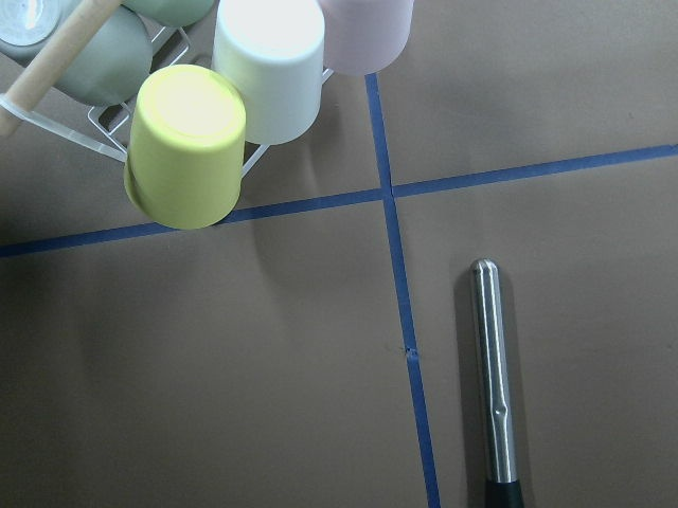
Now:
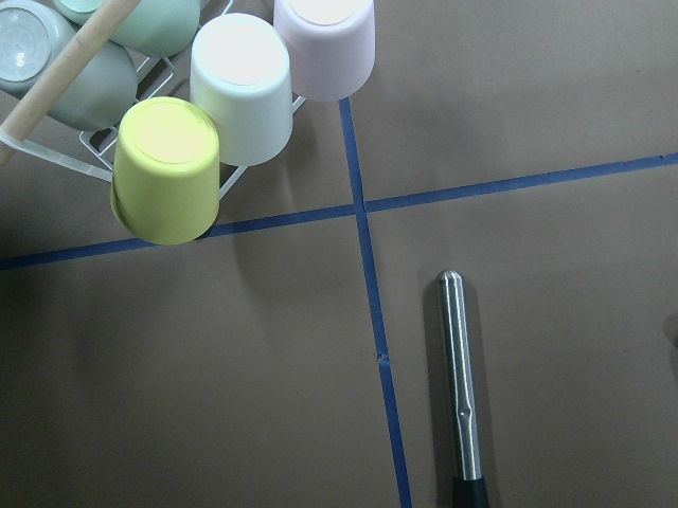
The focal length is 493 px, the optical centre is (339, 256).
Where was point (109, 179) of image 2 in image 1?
[122, 158]
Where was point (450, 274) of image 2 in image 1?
[485, 264]
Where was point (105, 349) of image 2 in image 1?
[115, 341]
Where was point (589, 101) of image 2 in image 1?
[633, 79]
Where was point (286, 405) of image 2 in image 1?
[308, 402]
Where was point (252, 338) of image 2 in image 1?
[272, 330]
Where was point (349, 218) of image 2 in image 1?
[375, 203]
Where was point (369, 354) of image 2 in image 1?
[396, 348]
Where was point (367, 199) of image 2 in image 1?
[395, 183]
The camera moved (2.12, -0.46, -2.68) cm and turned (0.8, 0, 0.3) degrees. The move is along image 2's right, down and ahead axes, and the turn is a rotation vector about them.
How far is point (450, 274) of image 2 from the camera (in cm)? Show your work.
In image 1: (485, 264)
Lens distortion: small
With the camera's turn undone = (485, 264) rotated by (-0.8, 0, -0.3) degrees = (485, 270)
Parallax in x = 485 - 450 = 35 px
Pixels from centre = 485 - 339 = 146 px
Depth = (focal length * move right - pixels from centre * move ahead) / parallax = (493 * 2.12 - 146 * (-2.68)) / 35 = (1045.16 - (-391.28)) / 35 = 1436.44 / 35 = 41.0 cm
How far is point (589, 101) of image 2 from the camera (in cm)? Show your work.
In image 1: (633, 79)
Lens distortion: small
With the camera's turn undone = (633, 79) rotated by (-0.8, 0, -0.3) degrees = (631, 85)
Parallax in x = 631 - 589 = 42 px
Pixels from centre = 631 - 339 = 292 px
Depth = (focal length * move right - pixels from centre * move ahead) / parallax = (493 * 2.12 - 292 * (-2.68)) / 42 = (1045.16 - (-782.56)) / 42 = 1827.72 / 42 = 43.5 cm
